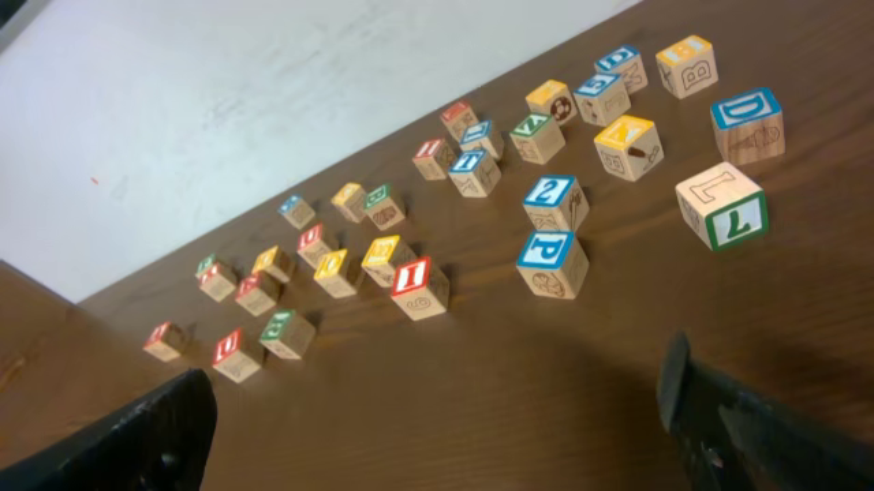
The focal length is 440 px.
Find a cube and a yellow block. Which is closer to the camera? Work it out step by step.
Cube: at (626, 142), depth ≈ 29.7 cm
Yellow block: at (693, 45), depth ≈ 33.1 cm
Compare the depths: 29.7 < 33.1
Closer to the camera: cube
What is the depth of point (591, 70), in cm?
44.9
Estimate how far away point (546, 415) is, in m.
0.23
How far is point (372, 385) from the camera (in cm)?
31.2
